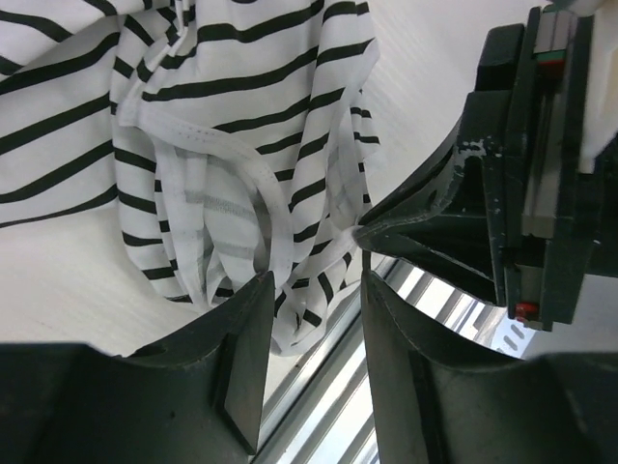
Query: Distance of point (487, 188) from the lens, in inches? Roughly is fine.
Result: 4 inches
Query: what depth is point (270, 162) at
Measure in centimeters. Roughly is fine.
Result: 19 centimeters
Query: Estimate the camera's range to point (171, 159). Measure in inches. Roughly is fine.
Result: 6 inches
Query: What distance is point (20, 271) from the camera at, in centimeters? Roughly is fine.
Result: 19 centimeters
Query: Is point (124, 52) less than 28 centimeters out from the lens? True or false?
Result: true
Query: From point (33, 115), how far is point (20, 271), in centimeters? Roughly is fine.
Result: 8 centimeters
